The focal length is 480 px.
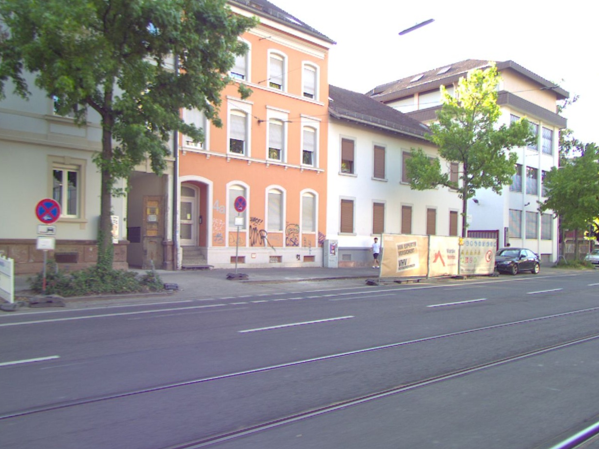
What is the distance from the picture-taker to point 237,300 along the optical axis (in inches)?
470

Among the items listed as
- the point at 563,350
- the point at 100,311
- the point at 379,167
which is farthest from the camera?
the point at 379,167

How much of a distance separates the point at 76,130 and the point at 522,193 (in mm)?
38116

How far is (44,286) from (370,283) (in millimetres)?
11007

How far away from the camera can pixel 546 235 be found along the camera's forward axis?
47.8 metres

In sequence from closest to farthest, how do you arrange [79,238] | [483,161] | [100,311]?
[100,311]
[79,238]
[483,161]

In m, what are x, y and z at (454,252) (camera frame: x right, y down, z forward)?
(7.39, 1.31, 24.19)

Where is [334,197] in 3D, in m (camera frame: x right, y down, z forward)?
(1.86, -1.38, 26.73)

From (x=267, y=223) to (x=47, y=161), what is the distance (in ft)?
34.7

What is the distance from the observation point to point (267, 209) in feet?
77.6

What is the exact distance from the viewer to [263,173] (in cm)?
2312

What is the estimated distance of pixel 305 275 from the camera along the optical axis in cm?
1980

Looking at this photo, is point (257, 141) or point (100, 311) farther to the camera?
point (257, 141)

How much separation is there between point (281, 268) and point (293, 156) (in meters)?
6.07

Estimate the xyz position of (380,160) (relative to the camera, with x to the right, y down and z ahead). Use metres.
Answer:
(4.72, -3.64, 29.68)

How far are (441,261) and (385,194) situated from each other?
26.9 feet

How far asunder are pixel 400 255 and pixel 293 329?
41.8 ft

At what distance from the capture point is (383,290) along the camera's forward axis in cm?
1530

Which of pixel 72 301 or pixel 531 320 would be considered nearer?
pixel 531 320

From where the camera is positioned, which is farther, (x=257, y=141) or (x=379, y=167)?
(x=379, y=167)

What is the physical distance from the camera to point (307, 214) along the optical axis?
25455 mm

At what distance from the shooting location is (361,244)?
2828 centimetres

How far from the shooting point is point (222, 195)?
846 inches
